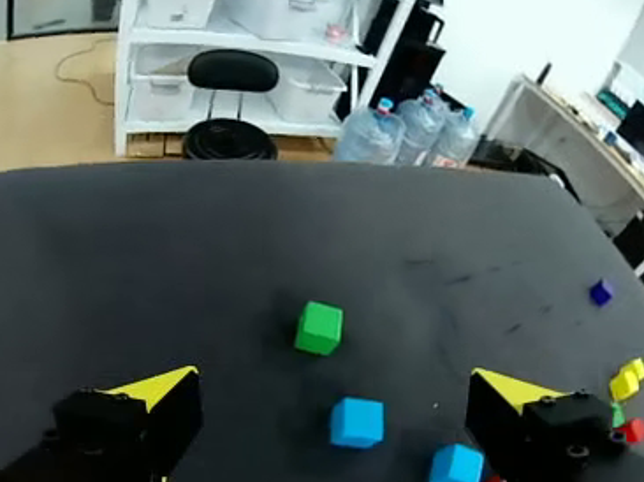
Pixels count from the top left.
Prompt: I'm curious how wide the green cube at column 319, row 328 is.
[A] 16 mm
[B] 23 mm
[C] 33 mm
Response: [C] 33 mm

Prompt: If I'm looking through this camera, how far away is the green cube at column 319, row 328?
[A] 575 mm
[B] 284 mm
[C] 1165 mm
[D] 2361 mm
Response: [B] 284 mm

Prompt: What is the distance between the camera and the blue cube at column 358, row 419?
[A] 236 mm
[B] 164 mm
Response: [A] 236 mm

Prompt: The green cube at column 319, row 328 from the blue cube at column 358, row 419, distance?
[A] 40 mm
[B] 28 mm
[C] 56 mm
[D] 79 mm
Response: [D] 79 mm

